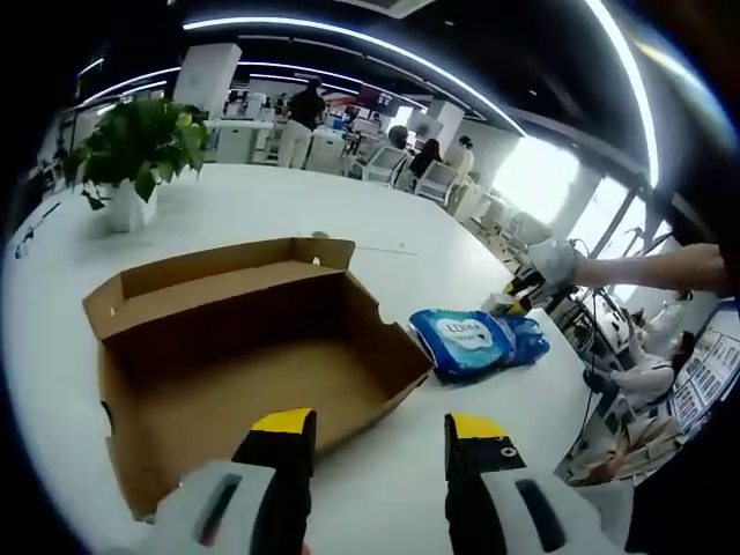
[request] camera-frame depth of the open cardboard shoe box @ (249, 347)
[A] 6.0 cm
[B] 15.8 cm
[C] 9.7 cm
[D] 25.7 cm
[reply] D
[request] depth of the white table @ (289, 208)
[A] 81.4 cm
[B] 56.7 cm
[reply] B
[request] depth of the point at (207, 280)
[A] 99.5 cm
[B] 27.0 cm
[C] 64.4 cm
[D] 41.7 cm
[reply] B
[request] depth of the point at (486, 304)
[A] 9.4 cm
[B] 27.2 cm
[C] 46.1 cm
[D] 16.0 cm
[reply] C
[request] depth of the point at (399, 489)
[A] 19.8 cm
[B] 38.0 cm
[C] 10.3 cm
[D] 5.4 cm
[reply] A
